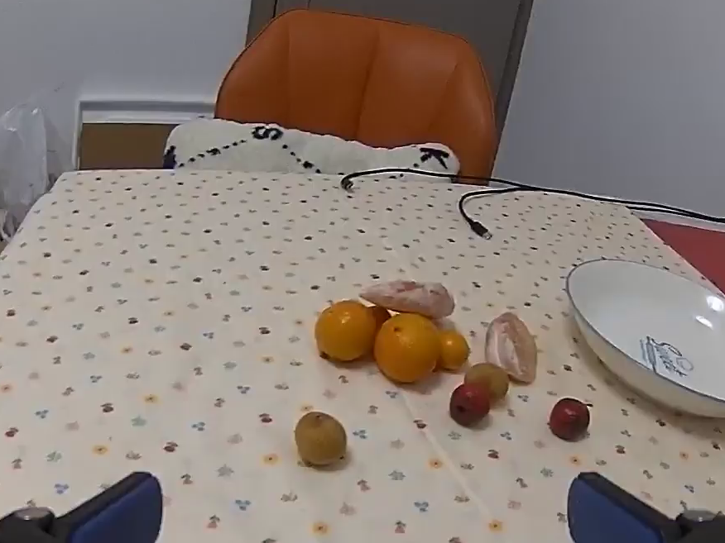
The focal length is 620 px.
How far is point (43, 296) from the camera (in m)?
0.393
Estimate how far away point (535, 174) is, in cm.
181.3
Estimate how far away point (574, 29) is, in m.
1.567
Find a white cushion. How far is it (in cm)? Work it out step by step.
Location: (309, 152)
Edges: (167, 143), (454, 153)
Size in the image = √((454 - 167)² + (153 - 143)²) = 287 px
Physical size ≈ 46.5 cm
Depth = focal length × physical size / size in the image = 620 × 46.5 / 287 = 100.5 cm
